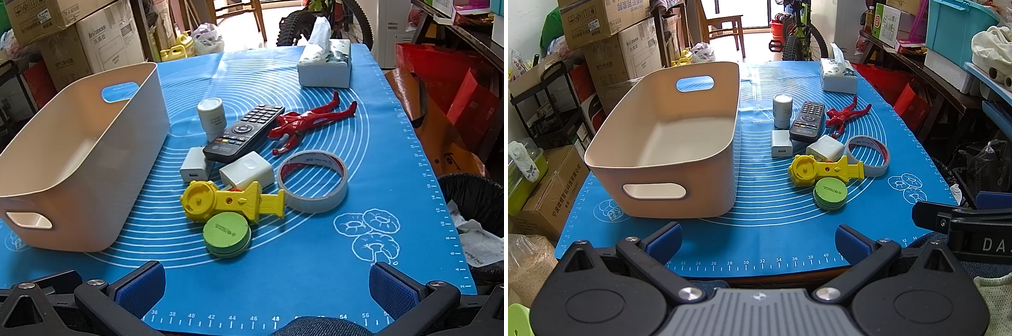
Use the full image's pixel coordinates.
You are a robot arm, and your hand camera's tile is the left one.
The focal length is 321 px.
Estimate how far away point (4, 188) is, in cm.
33.2
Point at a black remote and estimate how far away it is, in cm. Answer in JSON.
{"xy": [246, 139], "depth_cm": 41.3}
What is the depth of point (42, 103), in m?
1.063
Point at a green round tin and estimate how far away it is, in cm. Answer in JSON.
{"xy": [228, 234], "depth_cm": 32.0}
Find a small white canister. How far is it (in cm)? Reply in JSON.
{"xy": [212, 118], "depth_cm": 43.8}
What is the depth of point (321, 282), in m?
0.290
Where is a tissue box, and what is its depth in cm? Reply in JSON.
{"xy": [325, 67], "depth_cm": 52.6}
